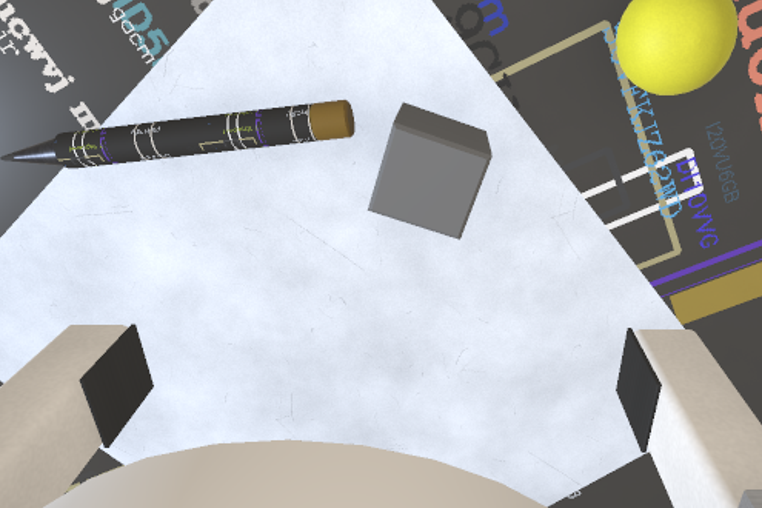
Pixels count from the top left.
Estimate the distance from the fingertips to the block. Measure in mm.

approx. 98 mm

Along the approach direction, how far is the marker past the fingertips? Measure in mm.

approx. 126 mm

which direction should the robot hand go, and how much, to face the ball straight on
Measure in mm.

right: 87 mm and up: 53 mm

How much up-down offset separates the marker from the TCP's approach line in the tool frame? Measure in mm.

up: 14 mm

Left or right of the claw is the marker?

left

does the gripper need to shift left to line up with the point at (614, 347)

nope

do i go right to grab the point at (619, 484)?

yep

